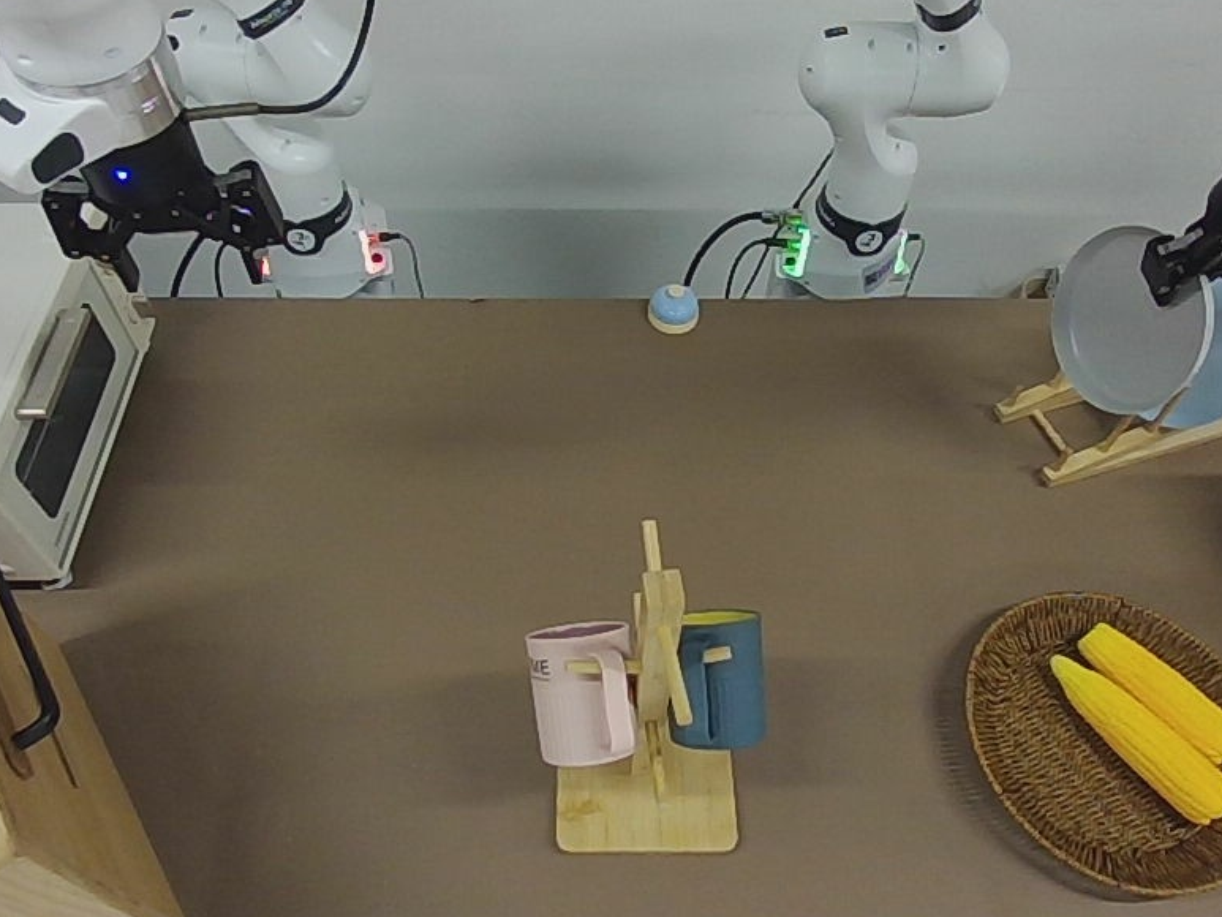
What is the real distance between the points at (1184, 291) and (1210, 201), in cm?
12.2
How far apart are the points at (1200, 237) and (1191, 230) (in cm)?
1.0
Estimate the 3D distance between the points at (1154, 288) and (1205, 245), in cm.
8.7
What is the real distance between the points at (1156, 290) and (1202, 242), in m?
0.094
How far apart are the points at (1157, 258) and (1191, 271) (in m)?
0.048
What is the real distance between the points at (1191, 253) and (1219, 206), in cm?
5.1
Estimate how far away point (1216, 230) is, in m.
0.813
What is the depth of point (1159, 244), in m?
0.847
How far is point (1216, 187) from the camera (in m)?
0.811
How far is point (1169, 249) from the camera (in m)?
0.843
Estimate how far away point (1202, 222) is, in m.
0.824
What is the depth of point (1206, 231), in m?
0.821
